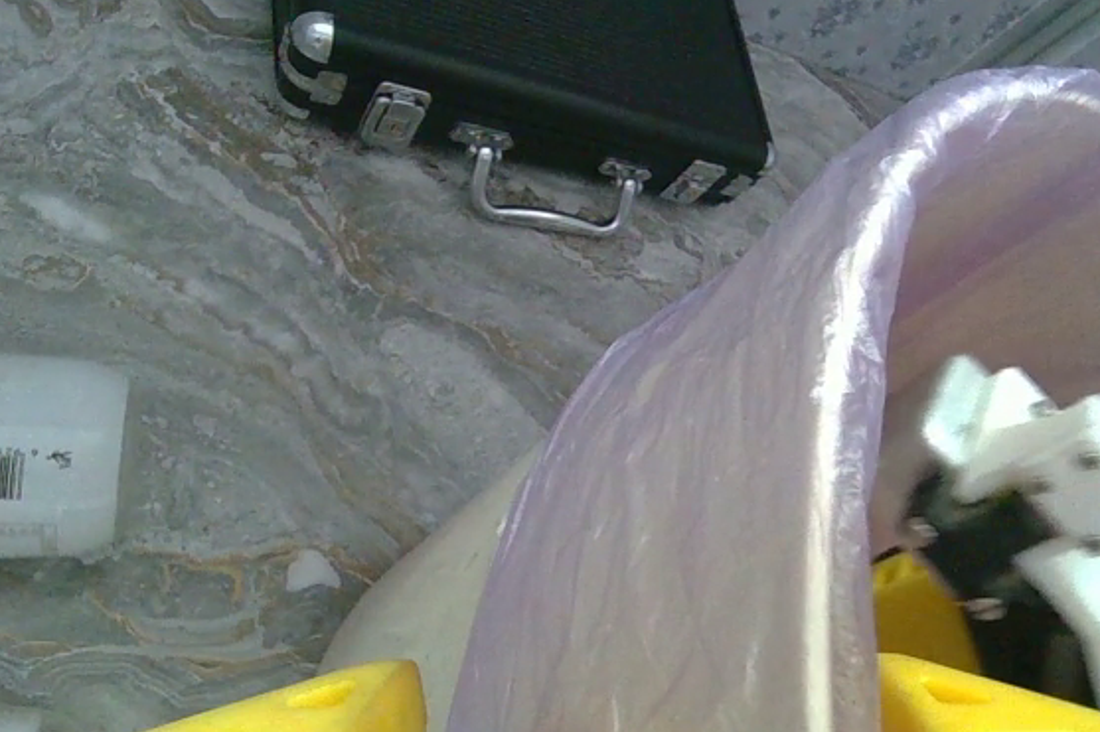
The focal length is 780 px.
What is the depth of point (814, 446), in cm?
7.4
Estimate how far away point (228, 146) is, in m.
0.369
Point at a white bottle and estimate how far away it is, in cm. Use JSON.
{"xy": [52, 413], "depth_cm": 24.0}
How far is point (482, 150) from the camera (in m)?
0.416
